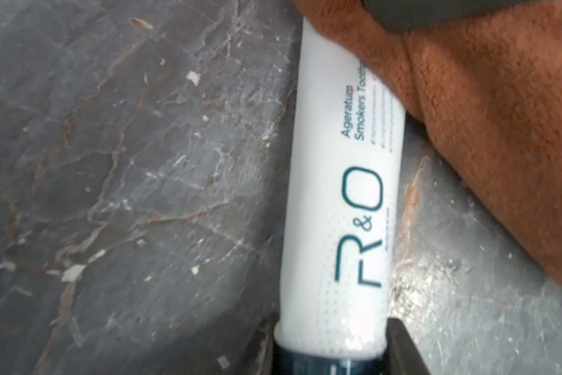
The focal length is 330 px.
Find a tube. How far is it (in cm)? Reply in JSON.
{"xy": [351, 115], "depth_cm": 9.9}
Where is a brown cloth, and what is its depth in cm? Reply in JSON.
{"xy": [547, 102], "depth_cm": 9.6}
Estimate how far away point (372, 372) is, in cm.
8.0
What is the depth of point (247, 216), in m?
0.106
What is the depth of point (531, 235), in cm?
11.5
